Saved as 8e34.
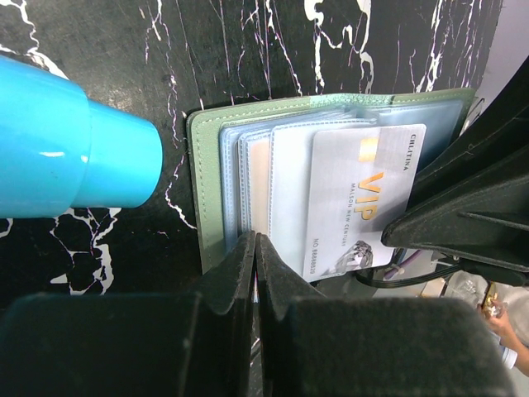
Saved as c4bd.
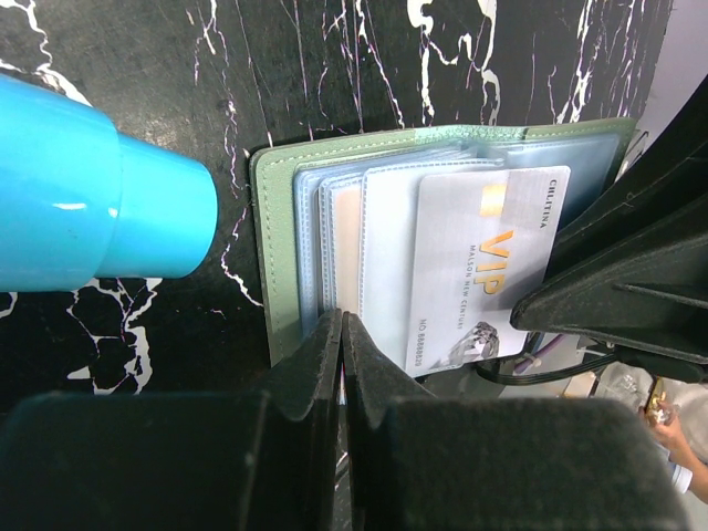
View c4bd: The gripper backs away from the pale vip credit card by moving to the left.
